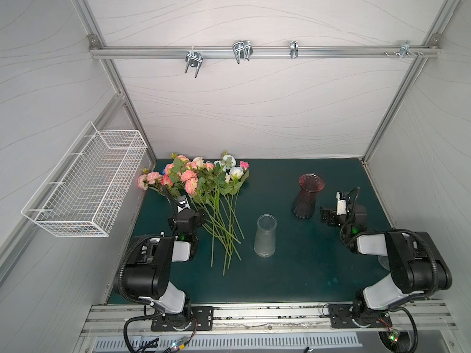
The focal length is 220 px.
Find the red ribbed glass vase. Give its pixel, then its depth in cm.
(304, 209), 95.0 cm
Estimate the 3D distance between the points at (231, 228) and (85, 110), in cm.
69.1
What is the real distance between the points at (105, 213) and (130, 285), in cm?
24.4
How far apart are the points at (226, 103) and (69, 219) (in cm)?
71.4
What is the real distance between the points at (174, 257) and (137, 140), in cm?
43.7
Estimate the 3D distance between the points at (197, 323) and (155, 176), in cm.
66.3
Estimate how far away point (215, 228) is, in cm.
94.4
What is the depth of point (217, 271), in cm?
85.4
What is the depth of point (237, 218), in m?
0.99
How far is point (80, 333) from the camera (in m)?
0.72
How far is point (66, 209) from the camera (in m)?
0.64
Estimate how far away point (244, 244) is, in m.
0.92
